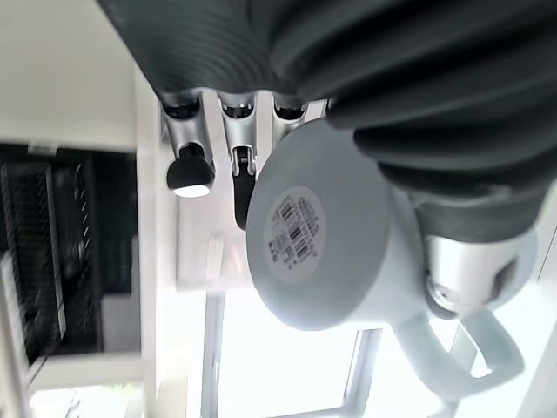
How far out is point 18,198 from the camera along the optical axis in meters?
0.68

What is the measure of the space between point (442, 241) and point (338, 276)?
0.03m

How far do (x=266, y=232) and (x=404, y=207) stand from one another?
60mm

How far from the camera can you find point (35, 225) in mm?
689

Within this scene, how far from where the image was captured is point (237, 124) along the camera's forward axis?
132 mm

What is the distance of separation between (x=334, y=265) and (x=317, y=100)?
5.2 cm

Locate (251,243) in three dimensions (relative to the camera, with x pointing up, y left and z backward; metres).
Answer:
(-0.009, 0.015, -0.132)

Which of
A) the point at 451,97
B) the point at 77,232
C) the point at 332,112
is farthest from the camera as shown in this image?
the point at 77,232

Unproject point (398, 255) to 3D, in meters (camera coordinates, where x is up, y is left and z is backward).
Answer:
(-0.009, -0.035, -0.080)

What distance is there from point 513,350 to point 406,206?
8.4cm

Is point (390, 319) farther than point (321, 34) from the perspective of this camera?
Yes

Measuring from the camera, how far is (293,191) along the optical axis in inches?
4.28

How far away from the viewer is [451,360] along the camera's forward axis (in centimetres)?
10.2

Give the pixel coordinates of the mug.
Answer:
[322,245]

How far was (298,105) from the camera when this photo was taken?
115mm

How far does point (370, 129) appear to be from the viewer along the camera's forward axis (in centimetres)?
6.4

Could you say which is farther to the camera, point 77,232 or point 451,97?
point 77,232

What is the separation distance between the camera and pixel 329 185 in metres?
0.10
